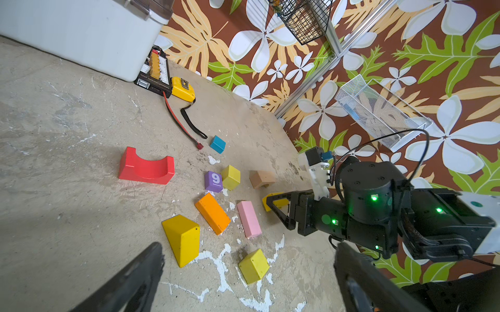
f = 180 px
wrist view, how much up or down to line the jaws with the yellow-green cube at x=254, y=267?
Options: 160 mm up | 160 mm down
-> 160 mm down
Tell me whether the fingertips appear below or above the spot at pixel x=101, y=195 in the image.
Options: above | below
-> below
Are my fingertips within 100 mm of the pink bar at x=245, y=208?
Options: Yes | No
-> No
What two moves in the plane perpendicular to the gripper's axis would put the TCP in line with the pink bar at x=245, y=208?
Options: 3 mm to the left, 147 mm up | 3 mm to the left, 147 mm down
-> 3 mm to the left, 147 mm down
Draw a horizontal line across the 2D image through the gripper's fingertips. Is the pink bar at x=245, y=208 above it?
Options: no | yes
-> yes
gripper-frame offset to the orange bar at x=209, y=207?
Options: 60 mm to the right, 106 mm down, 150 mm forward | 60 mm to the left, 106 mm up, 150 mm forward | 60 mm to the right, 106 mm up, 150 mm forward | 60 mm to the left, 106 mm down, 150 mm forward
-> 60 mm to the left, 106 mm down, 150 mm forward
